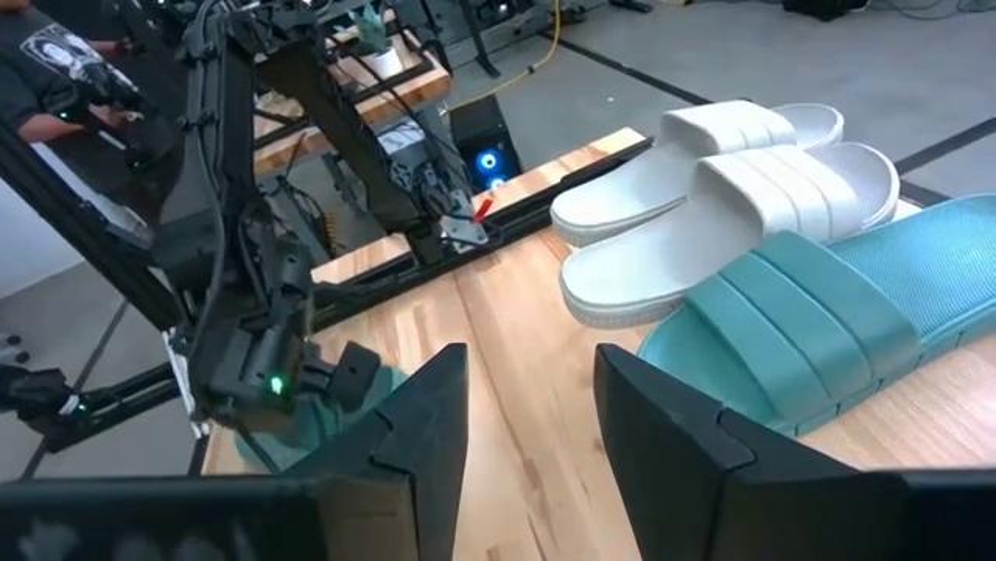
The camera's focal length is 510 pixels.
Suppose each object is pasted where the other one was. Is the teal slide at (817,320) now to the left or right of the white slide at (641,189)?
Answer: Left.
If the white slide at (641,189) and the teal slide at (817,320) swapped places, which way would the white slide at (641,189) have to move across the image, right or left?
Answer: Right.
